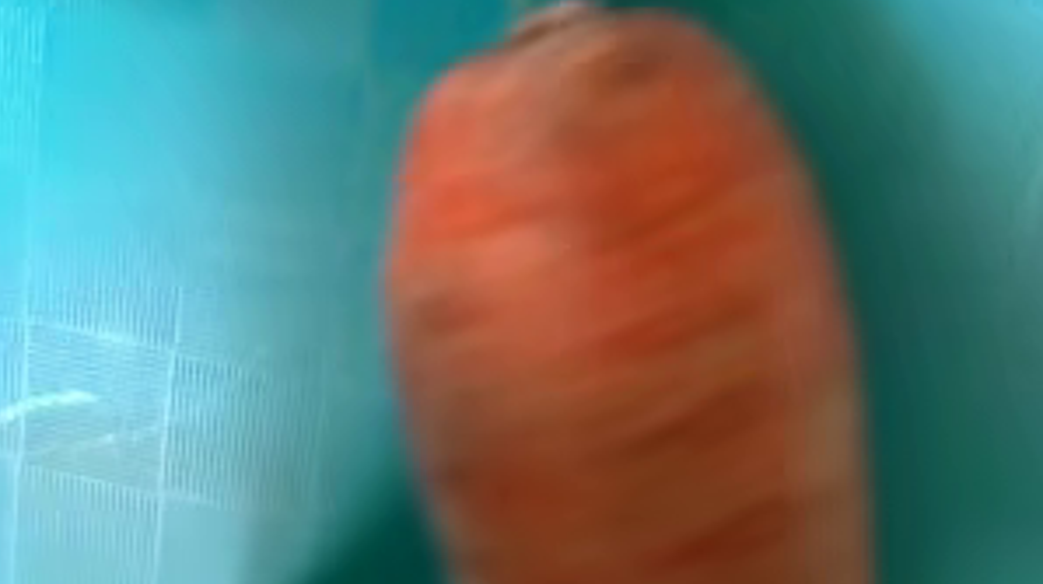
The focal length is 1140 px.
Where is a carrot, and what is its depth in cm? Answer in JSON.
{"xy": [617, 316], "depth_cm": 7.4}
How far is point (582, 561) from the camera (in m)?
0.08
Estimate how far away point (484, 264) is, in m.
0.08
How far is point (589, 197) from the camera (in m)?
0.07
